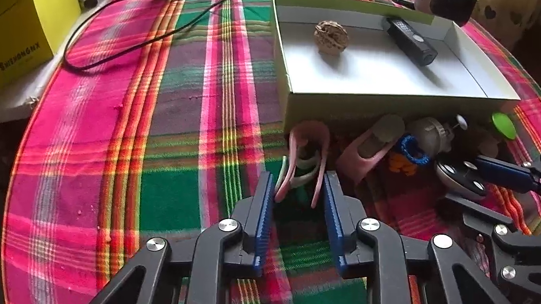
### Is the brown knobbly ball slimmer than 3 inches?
yes

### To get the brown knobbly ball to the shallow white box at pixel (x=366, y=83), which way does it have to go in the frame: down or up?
down

